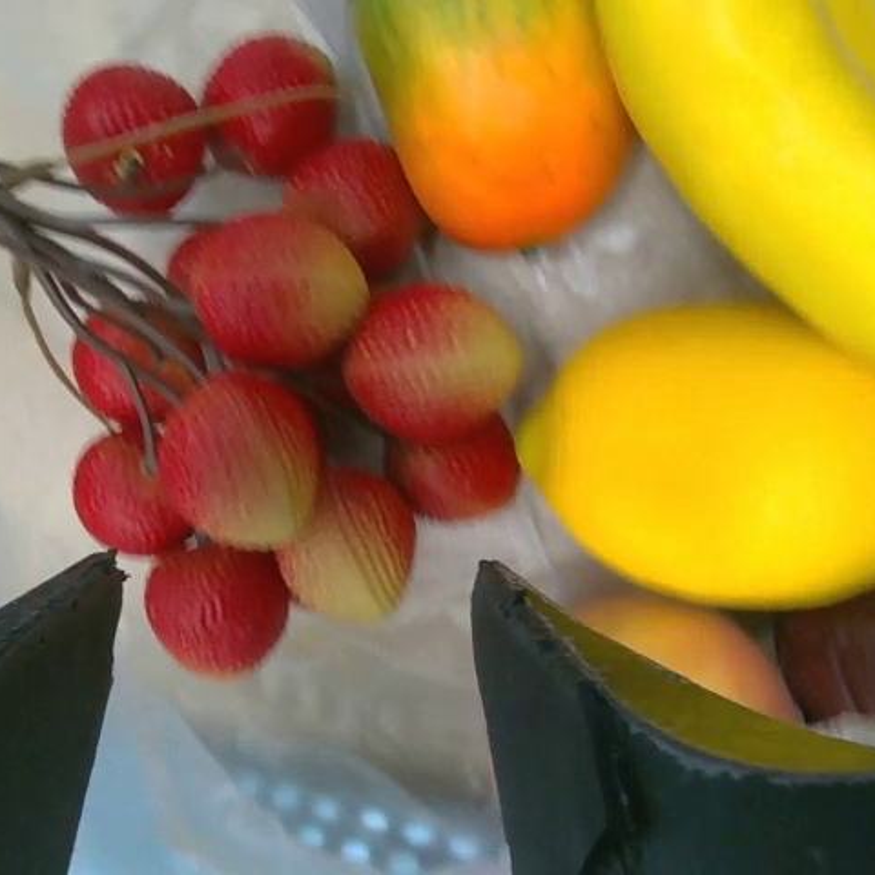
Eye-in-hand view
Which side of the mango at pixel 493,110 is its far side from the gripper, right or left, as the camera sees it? right
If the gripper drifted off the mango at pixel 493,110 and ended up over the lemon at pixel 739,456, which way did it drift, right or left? right
